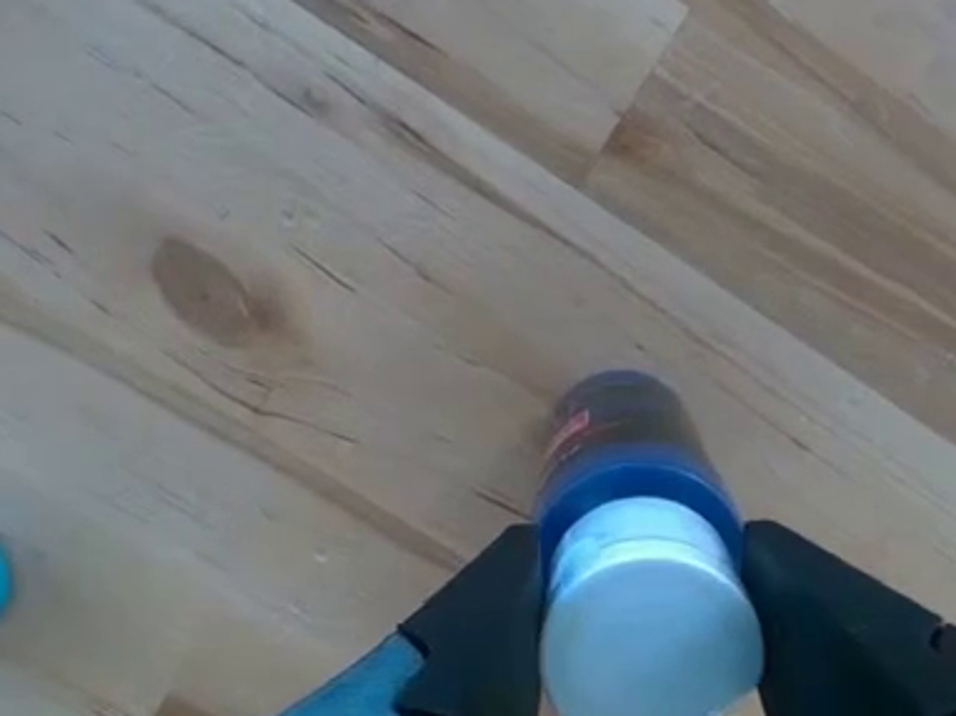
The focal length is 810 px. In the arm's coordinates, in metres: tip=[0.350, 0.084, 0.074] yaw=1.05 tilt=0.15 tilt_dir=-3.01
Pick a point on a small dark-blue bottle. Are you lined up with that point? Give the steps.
Small dark-blue bottle: at (619, 439)
Where the gripper would land: (655, 551)
Offset right in the image: about -0.006 m
Offset up in the image: about 0.009 m
Image right, in the arm's axes = (cos(yaw), sin(yaw)) = (cos(1.05), sin(1.05)) = (0.498, 0.867)
Image up, in the arm's axes = (-sin(yaw), cos(yaw)) = (-0.867, 0.498)
Move = offset right * image right + offset up * image up = -0.006 * (0.498, 0.867) + 0.009 * (-0.867, 0.498) = (-0.011, -0.001) m
New position = tip + move = (0.350, 0.084) + (-0.011, -0.001) = (0.339, 0.083) m
Distance to move = sqrt((-0.011)^2 + (-0.001)^2) = 0.011 m
Lined up (within 0.02 m)? 0.011 < 0.02, so yes
